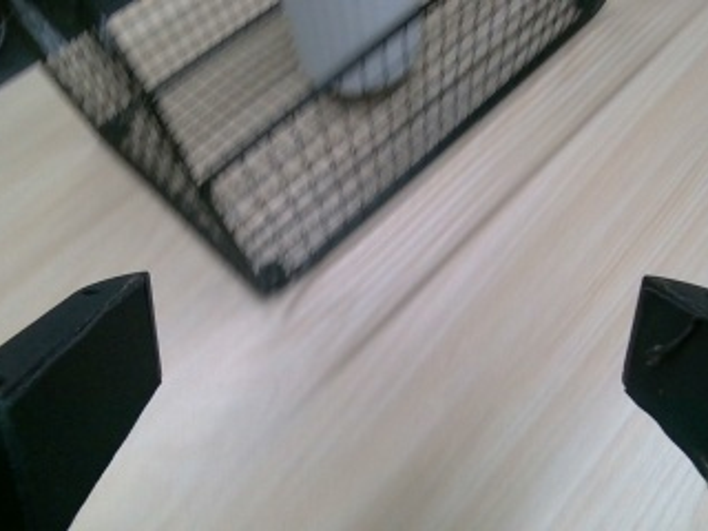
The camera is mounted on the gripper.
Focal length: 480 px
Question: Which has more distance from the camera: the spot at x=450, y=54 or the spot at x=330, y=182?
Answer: spot at x=450, y=54

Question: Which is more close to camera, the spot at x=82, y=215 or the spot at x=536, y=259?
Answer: spot at x=536, y=259

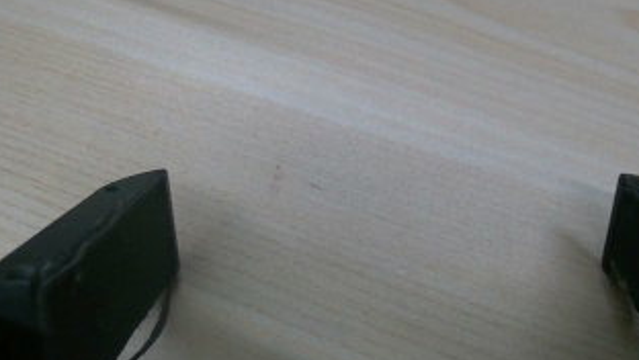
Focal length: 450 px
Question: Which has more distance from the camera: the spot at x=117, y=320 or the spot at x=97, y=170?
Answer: spot at x=97, y=170

